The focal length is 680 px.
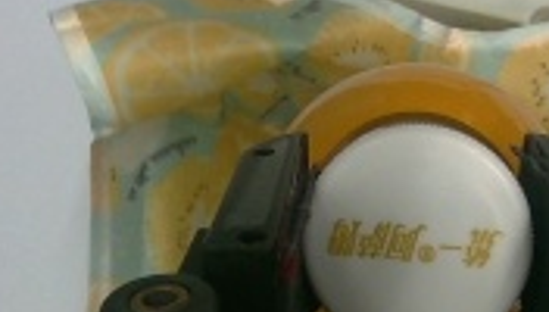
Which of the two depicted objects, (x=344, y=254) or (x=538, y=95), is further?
(x=538, y=95)

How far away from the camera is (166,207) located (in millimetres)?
250

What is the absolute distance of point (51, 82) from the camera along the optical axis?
376mm

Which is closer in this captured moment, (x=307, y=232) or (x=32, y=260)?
(x=307, y=232)

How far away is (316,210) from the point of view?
0.308 ft

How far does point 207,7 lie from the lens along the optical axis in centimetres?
21.9

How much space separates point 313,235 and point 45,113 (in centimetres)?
31.1

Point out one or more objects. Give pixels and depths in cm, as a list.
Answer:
- lemon-print cloth (207, 82): 20.9 cm
- orange bottle (410, 244): 9.1 cm

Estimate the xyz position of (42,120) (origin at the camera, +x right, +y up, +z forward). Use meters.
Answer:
(-0.122, 0.019, 0.377)

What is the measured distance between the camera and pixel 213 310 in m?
0.073

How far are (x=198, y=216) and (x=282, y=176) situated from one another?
0.167 meters

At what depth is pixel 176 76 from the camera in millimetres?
206

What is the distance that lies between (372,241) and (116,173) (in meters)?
0.155

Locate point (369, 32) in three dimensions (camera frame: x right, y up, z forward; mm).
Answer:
(31, 40, 217)

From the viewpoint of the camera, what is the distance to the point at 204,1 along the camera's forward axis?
22.4cm

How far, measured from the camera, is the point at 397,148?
3.61 inches

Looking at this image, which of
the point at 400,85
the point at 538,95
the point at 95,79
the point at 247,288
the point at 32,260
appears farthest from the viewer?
the point at 32,260
